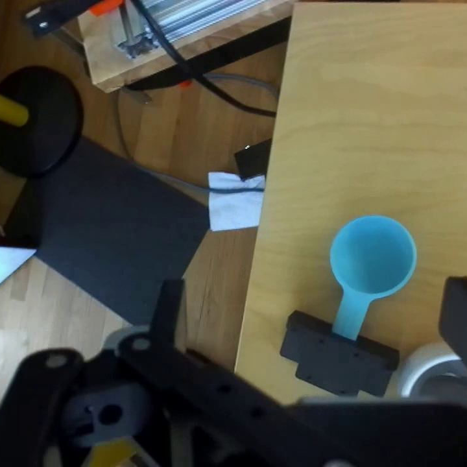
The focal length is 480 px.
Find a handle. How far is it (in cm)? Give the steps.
Position in the image: (355, 302)
Endpoints: (343, 337), (358, 294)
Size in pixels = √((358 − 343)² + (337 − 294)²) = 46 px
Physical size ≈ 4.0 cm
Depth = focal length × physical size / size in pixels = 480 × 4.0 / 46 = 41.7 cm
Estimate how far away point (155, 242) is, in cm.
132.6
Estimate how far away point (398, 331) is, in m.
0.433
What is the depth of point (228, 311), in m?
1.249
